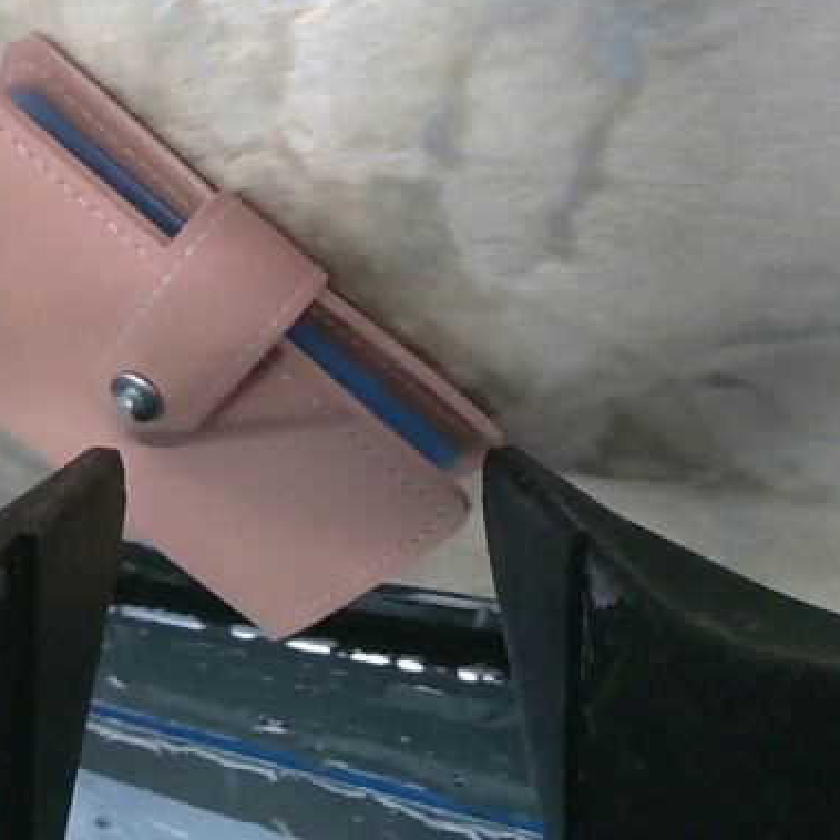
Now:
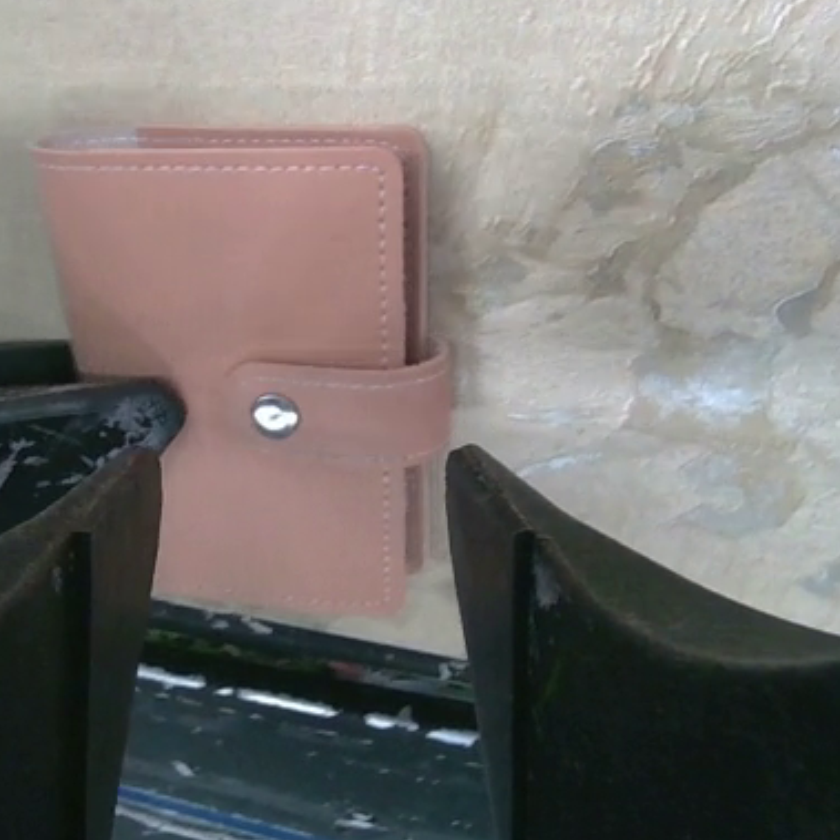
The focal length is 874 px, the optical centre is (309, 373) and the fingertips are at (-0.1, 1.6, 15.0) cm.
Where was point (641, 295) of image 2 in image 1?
[276, 147]
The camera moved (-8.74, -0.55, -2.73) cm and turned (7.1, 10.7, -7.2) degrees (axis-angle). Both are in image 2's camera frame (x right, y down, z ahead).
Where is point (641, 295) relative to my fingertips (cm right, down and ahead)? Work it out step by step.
In image 1: (276, 147)
Lens distortion: small
Corrected for the turn = (276, 147) rotated by (-7.1, -10.7, 7.2) degrees = (135, 243)
Disparity in x = 135 - 641 = -506 px
Pixels from centre = 135 - 309 = -174 px
Depth = (focal length * move right - pixels from centre * move ahead) / disparity = (874 * (-8.74) - (-174) * (-2.73)) / (-506) = (-7638.76 - 475.02) / (-506) = -8113.78 / (-506) = 16.0 cm
Right of the camera = (x - centre x) * depth / focal length = (641 - 309) * 16.0 / 874 = 6.1 cm
Down from the camera = (y - centre y) * depth / focal length = (295 - 373) * 16.0 / 874 = -1.4 cm
From the fingertips = (right, down, depth) - fingertips = (6.1, -1.4, 16.0) - (-0.1, 1.6, 15.0) = (6.2, -3.0, 1.0) cm
Would the fingertips close on that exact spot? no
